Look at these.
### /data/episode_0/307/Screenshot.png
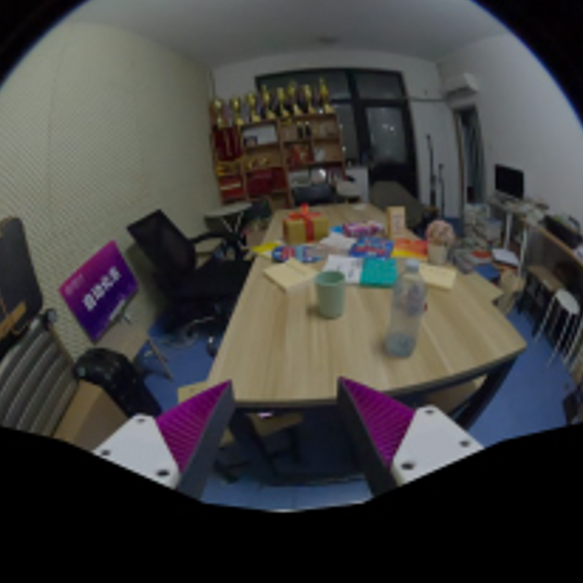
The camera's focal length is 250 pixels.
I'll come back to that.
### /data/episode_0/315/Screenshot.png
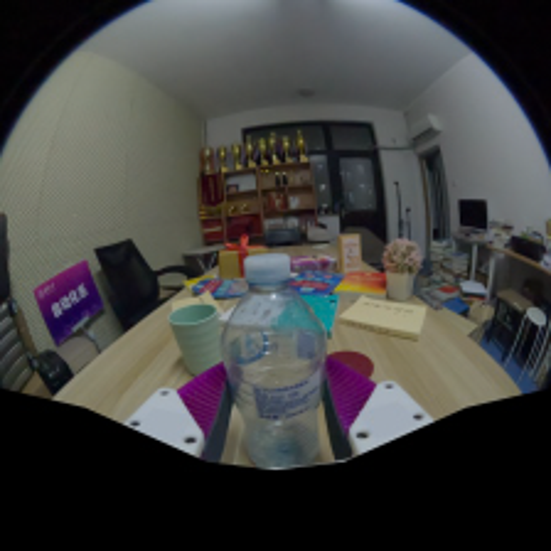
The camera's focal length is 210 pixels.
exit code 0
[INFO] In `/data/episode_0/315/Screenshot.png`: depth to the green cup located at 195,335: 29 centimetres
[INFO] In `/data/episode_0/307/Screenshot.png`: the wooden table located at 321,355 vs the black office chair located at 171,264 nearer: The wooden table
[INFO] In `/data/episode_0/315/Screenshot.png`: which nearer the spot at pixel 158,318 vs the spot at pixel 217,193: The spot at pixel 158,318
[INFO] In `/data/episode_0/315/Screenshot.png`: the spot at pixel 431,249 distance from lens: 190 centimetres
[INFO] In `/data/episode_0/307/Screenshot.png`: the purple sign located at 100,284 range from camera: 122 centimetres
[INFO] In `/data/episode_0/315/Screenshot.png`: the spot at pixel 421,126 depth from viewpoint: 212 centimetres
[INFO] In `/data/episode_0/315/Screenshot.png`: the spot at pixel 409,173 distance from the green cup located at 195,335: 424 centimetres
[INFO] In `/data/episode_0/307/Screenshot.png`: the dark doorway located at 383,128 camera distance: 303 centimetres
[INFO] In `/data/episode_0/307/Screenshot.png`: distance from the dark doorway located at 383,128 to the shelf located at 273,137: 173 centimetres
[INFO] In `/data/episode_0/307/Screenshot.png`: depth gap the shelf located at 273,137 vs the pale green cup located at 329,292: 248 centimetres
